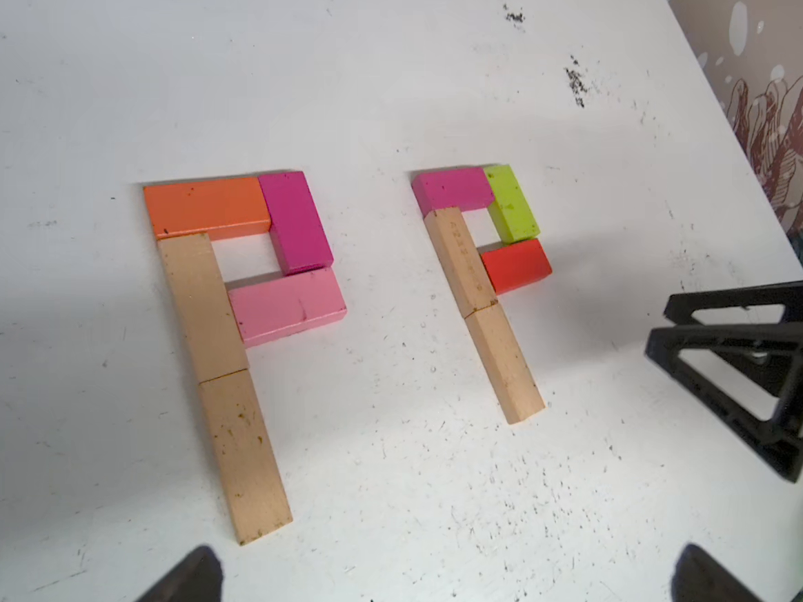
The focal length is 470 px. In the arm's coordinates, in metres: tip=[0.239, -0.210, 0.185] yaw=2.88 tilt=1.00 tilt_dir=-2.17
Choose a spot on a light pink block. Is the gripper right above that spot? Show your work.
Light pink block: pixel (296, 303)
Spot straight below the gripper: (285, 553)
Offset right in the image ≈ -0.014 m, after correcting for the viewing angle (in raw pixels, the point is right of the landing spot)
Offset up in the image ≈ 0.119 m
Image right, in the arm's axes = (cos(yaw), sin(yaw)) = (cos(2.88), sin(2.88)) = (-0.966, 0.259)
Image up, in the arm's axes = (-sin(yaw), cos(yaw)) = (-0.259, -0.966)
Move = offset right · image right + offset up · image up = -0.014 · (-0.966, 0.259) + 0.119 · (-0.259, -0.966) = (-0.017, -0.119) m
Goal = tip + move = (0.239, -0.210) + (-0.017, -0.119) = (0.222, -0.329) m
Length of the move = √((-0.017)² + (-0.119)²) = 0.120 m
Lined up (within 0.02 m)? 0.120 ≥ 0.02, so no
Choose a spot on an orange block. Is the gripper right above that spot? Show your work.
Orange block: pixel (219, 207)
Spot straight below the gripper: (285, 553)
Offset right in the image ≈ -0.064 m
Offset up in the image ≈ 0.164 m
Image right, in the arm's axes = (cos(yaw), sin(yaw)) = (cos(2.88), sin(2.88)) = (-0.966, 0.259)
Image up, in the arm's axes = (-sin(yaw), cos(yaw)) = (-0.259, -0.966)
Move = offset right · image right + offset up · image up = -0.064 · (-0.966, 0.259) + 0.164 · (-0.259, -0.966) = (0.019, -0.175) m
Goal = tip + move = (0.239, -0.210) + (0.019, -0.175) = (0.258, -0.385) m
Length of the move = √(0.019² + (-0.175)²) = 0.176 m
Lined up (within 0.02 m)? 0.176 ≥ 0.02, so no
